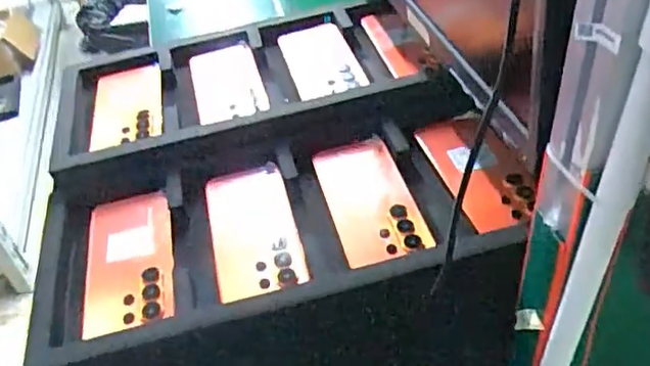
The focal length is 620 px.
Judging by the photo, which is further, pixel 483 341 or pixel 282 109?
pixel 282 109

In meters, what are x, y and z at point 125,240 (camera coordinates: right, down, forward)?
(-0.193, 0.056, 0.595)

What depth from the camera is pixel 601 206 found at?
383 mm

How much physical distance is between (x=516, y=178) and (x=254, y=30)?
0.43 meters

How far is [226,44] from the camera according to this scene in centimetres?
82.7

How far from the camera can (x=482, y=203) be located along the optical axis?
0.59 m

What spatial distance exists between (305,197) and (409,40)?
0.29 meters

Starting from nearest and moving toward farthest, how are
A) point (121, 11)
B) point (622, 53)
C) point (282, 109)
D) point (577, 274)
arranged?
1. point (622, 53)
2. point (577, 274)
3. point (282, 109)
4. point (121, 11)

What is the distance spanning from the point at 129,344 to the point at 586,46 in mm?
397

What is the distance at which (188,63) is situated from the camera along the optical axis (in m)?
0.81

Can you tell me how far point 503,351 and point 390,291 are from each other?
0.15m

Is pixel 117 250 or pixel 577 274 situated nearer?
pixel 577 274

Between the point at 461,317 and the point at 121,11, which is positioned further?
the point at 121,11

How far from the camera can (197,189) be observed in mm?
630

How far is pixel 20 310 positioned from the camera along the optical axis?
6.242 feet

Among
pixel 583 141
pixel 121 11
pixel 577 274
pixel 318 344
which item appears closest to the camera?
pixel 583 141

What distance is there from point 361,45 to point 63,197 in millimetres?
406

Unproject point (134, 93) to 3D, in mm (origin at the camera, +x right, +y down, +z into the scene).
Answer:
(-242, -114, 784)

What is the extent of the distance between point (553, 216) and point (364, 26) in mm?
488

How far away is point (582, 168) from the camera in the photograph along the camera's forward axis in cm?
38.6

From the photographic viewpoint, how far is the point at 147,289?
0.54m

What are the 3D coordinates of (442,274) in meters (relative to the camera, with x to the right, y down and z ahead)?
(0.097, 0.076, 0.511)

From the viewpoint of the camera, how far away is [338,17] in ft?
2.75
